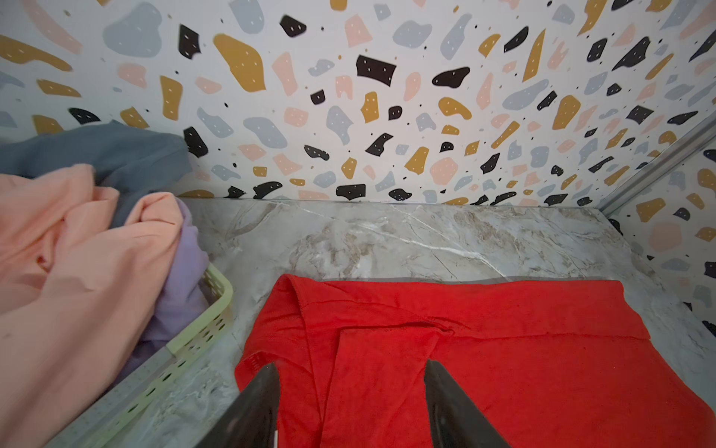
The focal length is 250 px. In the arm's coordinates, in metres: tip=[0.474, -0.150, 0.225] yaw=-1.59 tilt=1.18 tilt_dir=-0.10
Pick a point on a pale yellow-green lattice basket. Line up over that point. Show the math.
Pale yellow-green lattice basket: at (216, 306)
Going straight down, the gripper lands at: (310, 430)
Error right in the picture ≈ -0.097 m
Error up in the picture ≈ 0.076 m
Picture right, in the arm's axes = (cos(yaw), sin(yaw)) = (cos(-1.59), sin(-1.59)) = (-0.019, -1.000)
Picture up, in the arm's axes = (-sin(yaw), cos(yaw)) = (1.000, -0.019)
Move = error right × picture right + error up × picture up = -0.097 × (-0.019, -1.000) + 0.076 × (1.000, -0.019) = (0.078, 0.096) m
Target = tip + move = (0.474, -0.150) + (0.078, 0.096) = (0.552, -0.054) m
Distance to move = √(0.078² + 0.096²) = 0.124 m
Lined up to begin with (within 0.02 m)? 0.124 ≥ 0.02, so no
